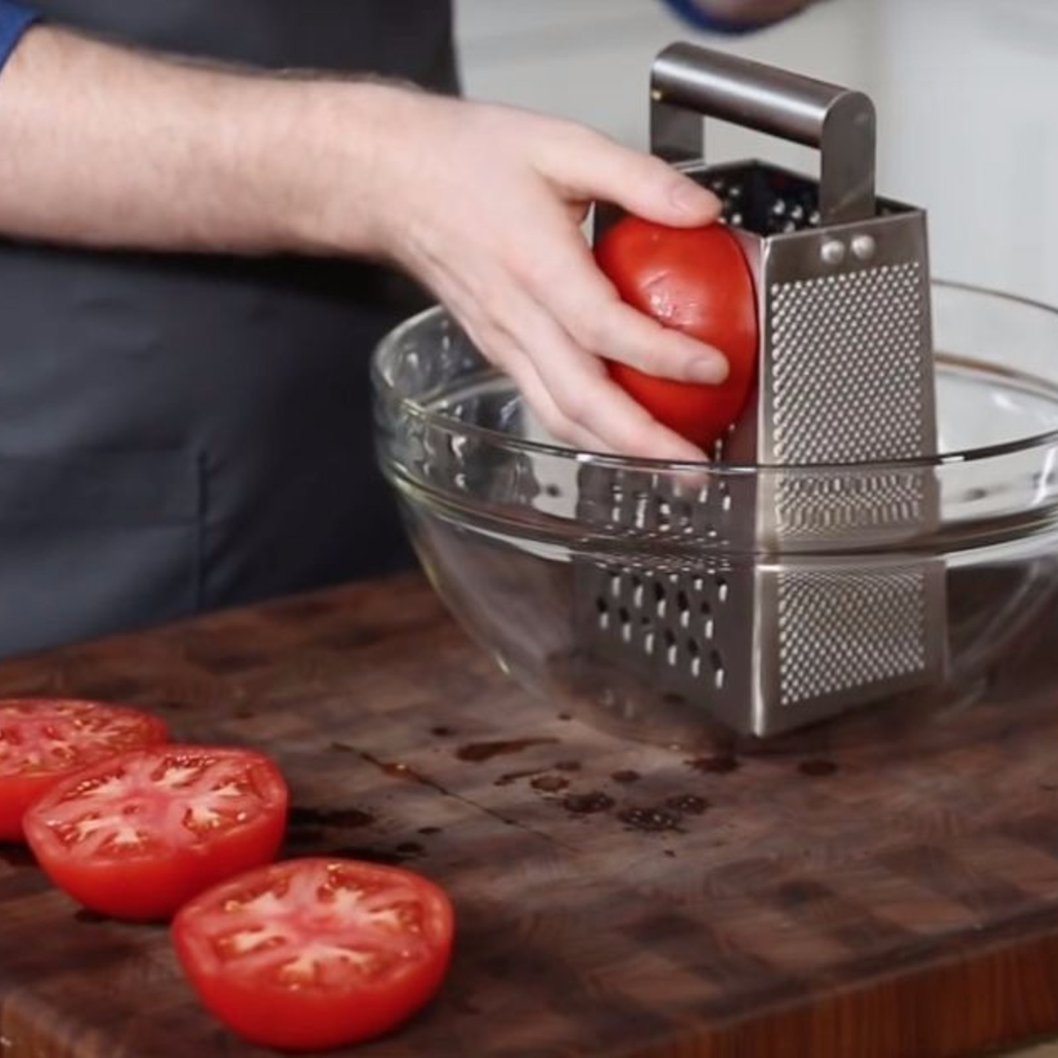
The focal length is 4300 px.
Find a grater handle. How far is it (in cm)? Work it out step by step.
Location: (772, 114)
Endpoints: (651, 72), (873, 161)
Size in the image = √((873 − 651)² + (161 − 72)²) = 239 px
Real size ≈ 8.2 cm
Distance from the camera = focal length × real size ÷ size in the image = 4300 × 8.2 ÷ 239 = 147.5 cm
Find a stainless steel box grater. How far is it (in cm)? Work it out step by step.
Location: (825, 398)
Endpoints: (767, 731), (809, 81)
Size in the image = √((809 − 767)² + (731 − 81)²) = 651 px
Real size ≈ 22.5 cm
Distance from the camera = focal length × real size ÷ size in the image = 4300 × 22.5 ÷ 651 = 148.6 cm
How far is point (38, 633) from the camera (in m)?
1.741
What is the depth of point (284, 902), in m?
1.323
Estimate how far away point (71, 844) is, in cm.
137.2
